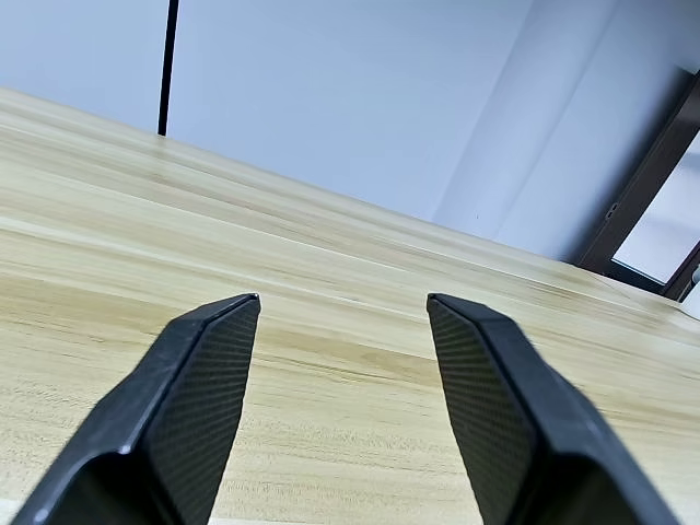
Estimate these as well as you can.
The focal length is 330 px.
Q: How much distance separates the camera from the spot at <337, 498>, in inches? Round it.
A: Roughly 6 inches from the viewpoint.
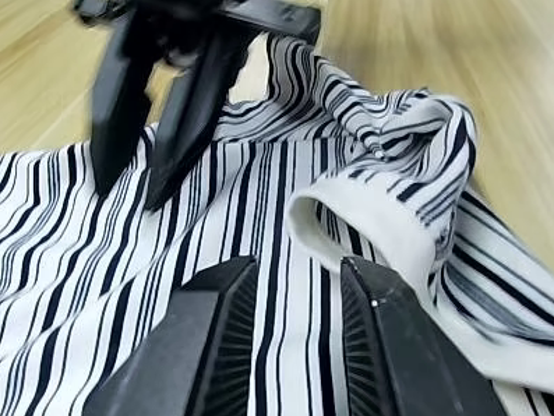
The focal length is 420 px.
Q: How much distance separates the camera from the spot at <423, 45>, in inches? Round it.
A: Roughly 11 inches from the viewpoint.
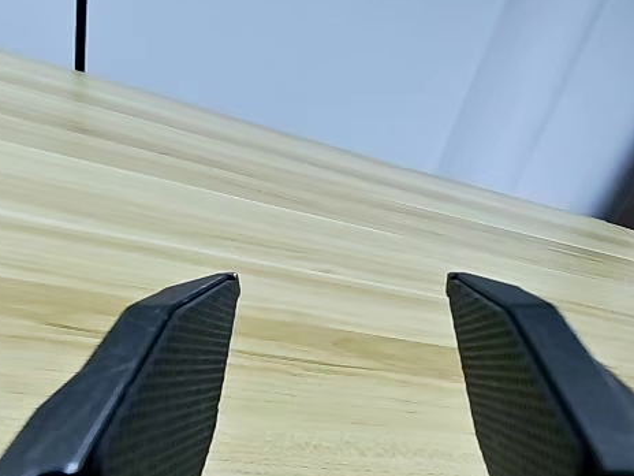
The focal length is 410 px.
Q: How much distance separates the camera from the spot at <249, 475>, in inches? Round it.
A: Roughly 6 inches from the viewpoint.
